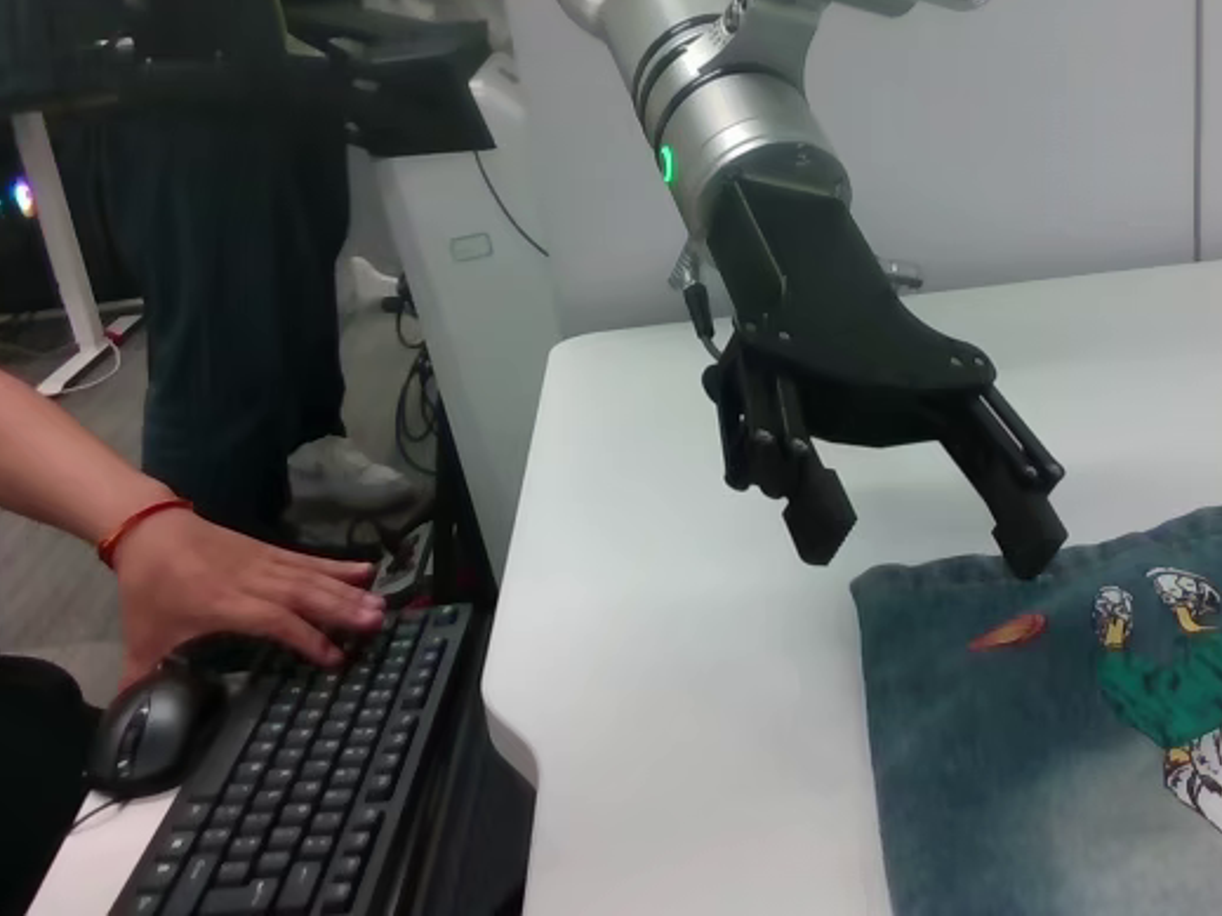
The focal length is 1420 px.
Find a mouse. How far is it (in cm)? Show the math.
Pixel: (151, 738)
Edge pixels: (109, 709), (200, 758)
Apparent size = sqrt((200 - 109)^2 + (758 - 709)^2) = 103 px
Real size ≈ 6.2 cm
Depth = focal length * real size / apparent size = 1420 * 6.2 / 103 = 85.5 cm
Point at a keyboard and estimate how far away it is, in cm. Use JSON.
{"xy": [288, 822], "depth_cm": 72.6}
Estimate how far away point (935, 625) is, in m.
0.488
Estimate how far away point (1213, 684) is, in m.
0.440
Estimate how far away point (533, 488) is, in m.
0.638
